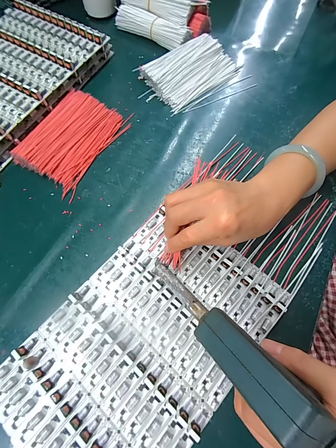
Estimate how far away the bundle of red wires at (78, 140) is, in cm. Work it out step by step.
Opposite edges: (96, 98), (38, 173)
True size ≈ 14.2 cm
Apparent size = √((96 - 38)² + (173 - 98)²) = 95 px
Focal length ≈ 220 px
Depth = focal length · true size / apparent size = 220 · 14.2 / 95 = 32.9 cm
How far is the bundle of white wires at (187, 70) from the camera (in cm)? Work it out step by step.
Opposite edges: (146, 101), (230, 57)
True size ≈ 16.1 cm
Apparent size = √((230 - 146)² + (101 - 57)²) = 95 px
Depth = focal length · true size / apparent size = 220 · 16.1 / 95 = 37.3 cm
